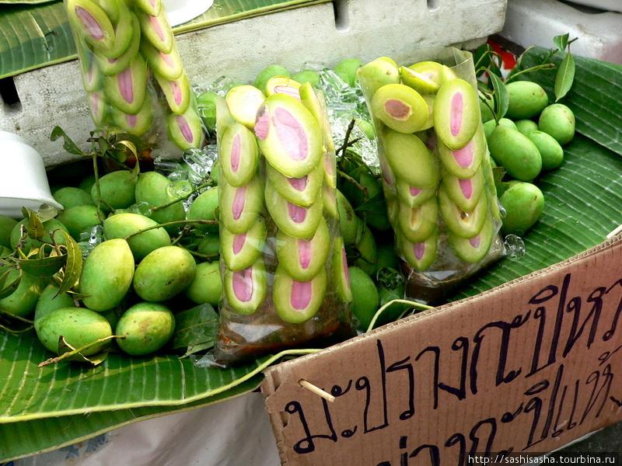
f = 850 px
Give the depth of the clear plastic wrap @ <279, 224> relative to the camera. Round it. Reply in plain English. -> Estimated at 60 cm.
Out of point <588, 349> and point <43, 46>, which one is the farther away? Reply in plain English. -> Point <43, 46> lies farther out.
What is the distance between the camera and the fruit stem @ <78, 350>? Round it. Reply in plain English. -> About 61 cm.
From the camera's viewpoint, is the sliced green fruit @ <288, 136> closer in than point <550, 73>? Yes or no? -> Yes.
